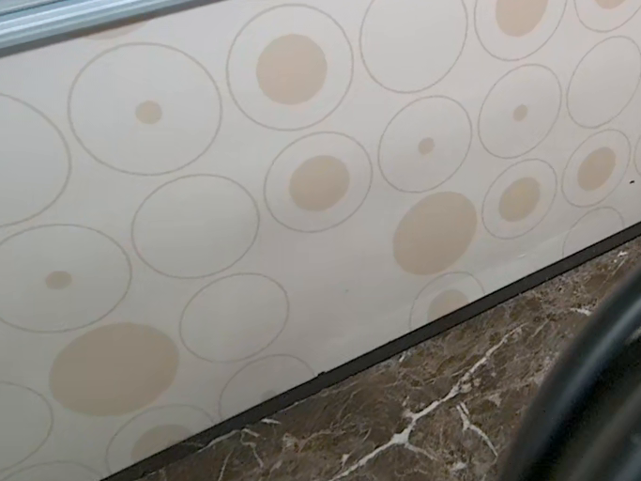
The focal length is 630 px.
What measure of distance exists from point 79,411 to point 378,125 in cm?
37.6

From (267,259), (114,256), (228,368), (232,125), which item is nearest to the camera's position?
(232,125)

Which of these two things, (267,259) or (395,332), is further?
(395,332)

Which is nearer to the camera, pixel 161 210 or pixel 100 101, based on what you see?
pixel 100 101

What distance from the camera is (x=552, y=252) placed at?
2.541 feet

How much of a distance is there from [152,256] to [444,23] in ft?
1.048

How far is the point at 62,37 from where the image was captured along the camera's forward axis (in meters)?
0.490

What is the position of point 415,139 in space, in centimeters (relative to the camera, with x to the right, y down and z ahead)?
(9.6, -9.3, 62.2)

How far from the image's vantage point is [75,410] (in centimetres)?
67.6

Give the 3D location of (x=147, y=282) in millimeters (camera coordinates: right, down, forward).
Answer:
(-142, 35, 623)

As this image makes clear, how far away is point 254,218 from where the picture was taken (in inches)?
24.41

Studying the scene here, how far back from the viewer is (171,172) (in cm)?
56.9

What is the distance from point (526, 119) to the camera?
0.647 metres

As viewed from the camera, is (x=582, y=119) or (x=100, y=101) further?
(x=582, y=119)

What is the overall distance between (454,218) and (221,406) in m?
0.314

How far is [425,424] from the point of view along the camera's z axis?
644 millimetres

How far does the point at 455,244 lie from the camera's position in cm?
71.6

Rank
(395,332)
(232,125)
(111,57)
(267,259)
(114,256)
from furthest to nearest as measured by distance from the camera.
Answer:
(395,332) > (267,259) > (114,256) > (232,125) > (111,57)

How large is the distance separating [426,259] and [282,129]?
0.757 feet

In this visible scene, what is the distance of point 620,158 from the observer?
0.722 meters

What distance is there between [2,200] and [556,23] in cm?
48.7

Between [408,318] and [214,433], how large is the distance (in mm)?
236

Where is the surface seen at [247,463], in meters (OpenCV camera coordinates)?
(-0.064, 0.206, 0.668)
